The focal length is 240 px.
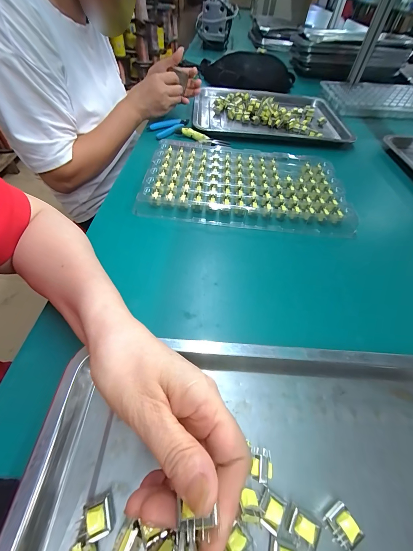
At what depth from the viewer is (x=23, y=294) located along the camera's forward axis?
1080mm

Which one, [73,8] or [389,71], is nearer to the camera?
[73,8]

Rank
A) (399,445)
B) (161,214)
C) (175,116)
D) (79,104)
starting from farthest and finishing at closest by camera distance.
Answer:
1. (175,116)
2. (79,104)
3. (161,214)
4. (399,445)

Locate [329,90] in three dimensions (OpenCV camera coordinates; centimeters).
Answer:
(37.7, -56.7, 72.5)

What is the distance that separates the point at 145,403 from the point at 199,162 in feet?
1.359

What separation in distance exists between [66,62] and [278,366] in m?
0.597

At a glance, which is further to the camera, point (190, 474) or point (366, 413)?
point (366, 413)

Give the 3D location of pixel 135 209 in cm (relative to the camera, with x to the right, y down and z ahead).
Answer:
(-10.9, -10.1, 36.5)

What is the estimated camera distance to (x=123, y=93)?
23.75 inches

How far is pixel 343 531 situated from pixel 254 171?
445mm

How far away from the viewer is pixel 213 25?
94.8 cm

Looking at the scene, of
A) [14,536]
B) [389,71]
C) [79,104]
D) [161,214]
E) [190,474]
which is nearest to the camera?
[190,474]

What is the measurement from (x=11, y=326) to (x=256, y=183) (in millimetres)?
1214

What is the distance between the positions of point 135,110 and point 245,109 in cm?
26.9

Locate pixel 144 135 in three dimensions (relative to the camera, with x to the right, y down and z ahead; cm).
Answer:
(-14.0, -31.7, 53.6)

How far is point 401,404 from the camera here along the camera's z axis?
0.723ft

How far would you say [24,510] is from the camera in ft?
0.503

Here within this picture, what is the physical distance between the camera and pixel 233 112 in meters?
0.590

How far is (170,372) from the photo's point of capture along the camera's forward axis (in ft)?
0.441

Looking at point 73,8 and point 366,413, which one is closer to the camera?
point 366,413

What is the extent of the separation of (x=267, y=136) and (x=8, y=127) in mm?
490

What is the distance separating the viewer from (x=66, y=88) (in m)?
0.431

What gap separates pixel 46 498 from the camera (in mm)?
166
